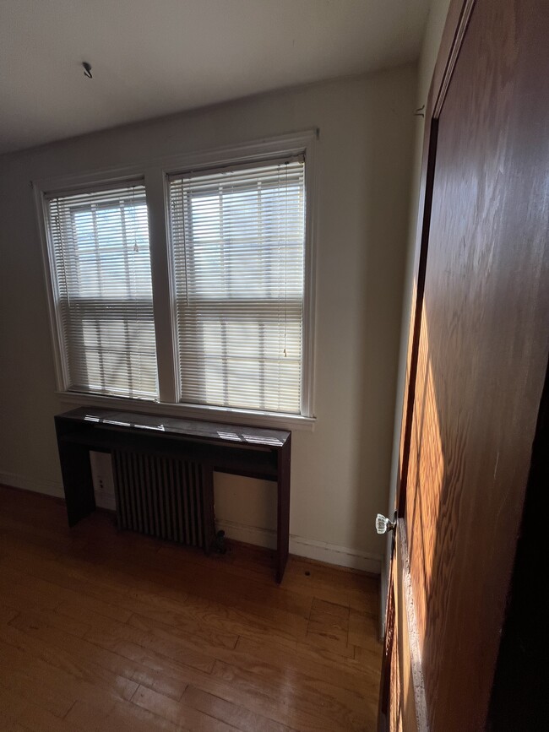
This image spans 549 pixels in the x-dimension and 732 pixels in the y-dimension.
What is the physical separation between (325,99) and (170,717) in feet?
9.39

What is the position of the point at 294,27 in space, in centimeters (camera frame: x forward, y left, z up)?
(119, -8, 138)

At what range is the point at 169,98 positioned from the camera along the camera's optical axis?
1.60m

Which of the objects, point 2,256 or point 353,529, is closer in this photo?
point 353,529

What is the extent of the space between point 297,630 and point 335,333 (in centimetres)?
156

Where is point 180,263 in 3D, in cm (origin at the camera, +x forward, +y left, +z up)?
(190, 61, 66)

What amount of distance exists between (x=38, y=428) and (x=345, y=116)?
3155 mm

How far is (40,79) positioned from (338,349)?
2083 millimetres

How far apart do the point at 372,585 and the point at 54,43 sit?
3.17 meters

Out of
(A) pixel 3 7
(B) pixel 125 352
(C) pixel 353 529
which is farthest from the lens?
(B) pixel 125 352

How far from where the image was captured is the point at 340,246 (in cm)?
158

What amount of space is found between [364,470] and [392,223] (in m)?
1.37

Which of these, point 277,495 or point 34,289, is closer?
point 277,495

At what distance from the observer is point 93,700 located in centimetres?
121

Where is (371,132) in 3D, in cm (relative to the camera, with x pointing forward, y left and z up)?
(146, -48, 117)

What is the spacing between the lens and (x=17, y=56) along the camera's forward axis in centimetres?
136

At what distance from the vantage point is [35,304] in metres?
2.30

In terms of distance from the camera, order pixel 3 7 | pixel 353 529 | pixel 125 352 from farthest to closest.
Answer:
pixel 125 352 → pixel 353 529 → pixel 3 7

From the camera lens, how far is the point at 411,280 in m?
1.15

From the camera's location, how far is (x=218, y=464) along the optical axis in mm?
1744

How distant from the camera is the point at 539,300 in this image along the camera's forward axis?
213mm

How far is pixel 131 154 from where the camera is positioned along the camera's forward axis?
188cm

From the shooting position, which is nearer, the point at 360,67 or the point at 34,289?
the point at 360,67
